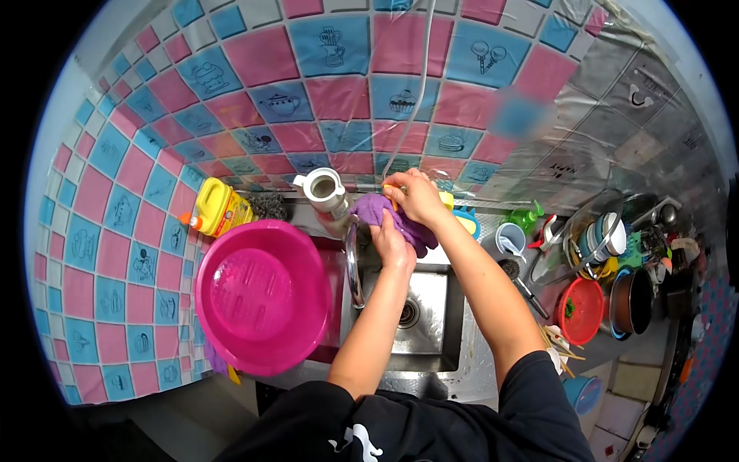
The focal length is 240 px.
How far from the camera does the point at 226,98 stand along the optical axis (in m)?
0.28

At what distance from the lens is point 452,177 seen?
54.1cm

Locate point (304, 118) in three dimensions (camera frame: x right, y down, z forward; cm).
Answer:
(-13.9, -19.4, 35.4)

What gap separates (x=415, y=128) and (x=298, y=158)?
0.28 m

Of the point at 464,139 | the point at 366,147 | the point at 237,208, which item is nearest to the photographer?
the point at 464,139

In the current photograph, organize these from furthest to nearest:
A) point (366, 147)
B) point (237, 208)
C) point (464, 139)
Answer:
point (237, 208) → point (366, 147) → point (464, 139)

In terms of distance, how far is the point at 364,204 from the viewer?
42.5 centimetres

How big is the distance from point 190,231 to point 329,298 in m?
0.49

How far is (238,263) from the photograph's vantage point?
628 millimetres

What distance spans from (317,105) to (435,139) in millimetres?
215

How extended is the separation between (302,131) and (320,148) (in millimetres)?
57

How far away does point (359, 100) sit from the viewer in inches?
12.34

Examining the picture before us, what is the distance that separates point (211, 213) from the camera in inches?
19.09

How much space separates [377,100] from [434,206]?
7.28 inches

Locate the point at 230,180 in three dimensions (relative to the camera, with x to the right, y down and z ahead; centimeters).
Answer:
(-45.6, -15.3, 57.3)

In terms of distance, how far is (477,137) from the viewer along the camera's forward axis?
1.265 ft

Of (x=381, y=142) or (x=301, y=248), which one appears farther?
(x=301, y=248)

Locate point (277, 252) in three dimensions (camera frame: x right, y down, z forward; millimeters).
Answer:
(-340, 62, 681)

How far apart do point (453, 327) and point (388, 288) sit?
53.1cm

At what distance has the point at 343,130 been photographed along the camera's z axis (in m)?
0.39

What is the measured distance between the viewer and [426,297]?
79.5 cm

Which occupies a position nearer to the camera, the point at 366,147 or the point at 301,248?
the point at 366,147
